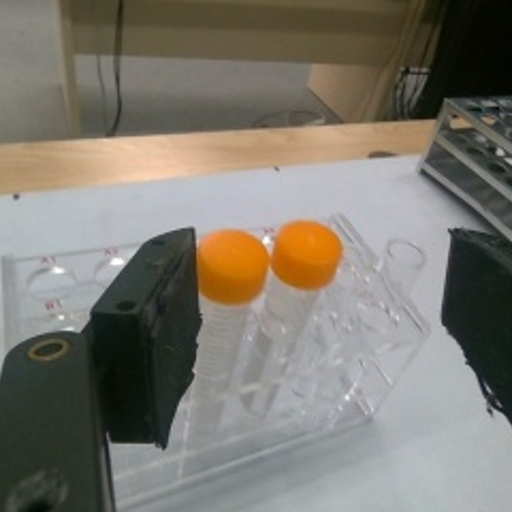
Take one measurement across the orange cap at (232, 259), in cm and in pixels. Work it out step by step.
Actual size ≈ 2.1 cm
Edge pixels: (232, 231), (232, 304)
Size in pixels = 304 - 231 = 73 px
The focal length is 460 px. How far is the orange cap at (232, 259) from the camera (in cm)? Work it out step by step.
Depth = focal length * actual size / size in pixels = 460 * 2.1 / 73 = 13.2 cm
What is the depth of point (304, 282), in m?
0.137
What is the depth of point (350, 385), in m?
0.220
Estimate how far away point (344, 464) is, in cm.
21.7
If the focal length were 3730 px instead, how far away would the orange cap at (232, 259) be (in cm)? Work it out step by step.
Depth = focal length * actual size / size in pixels = 3730 * 2.1 / 73 = 107.3 cm
